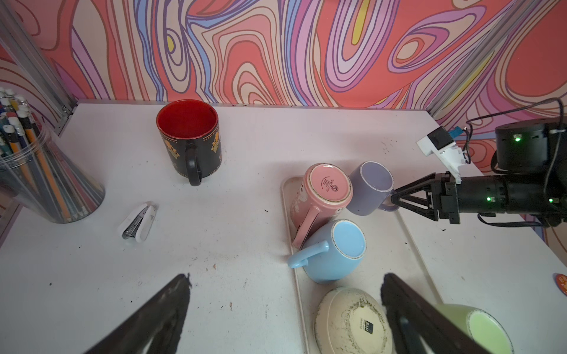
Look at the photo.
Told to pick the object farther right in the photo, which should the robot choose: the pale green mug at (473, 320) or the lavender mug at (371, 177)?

The pale green mug.

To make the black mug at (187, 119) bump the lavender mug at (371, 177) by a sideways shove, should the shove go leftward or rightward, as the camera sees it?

Rightward.

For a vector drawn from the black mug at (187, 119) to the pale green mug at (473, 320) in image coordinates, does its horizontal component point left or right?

Right.

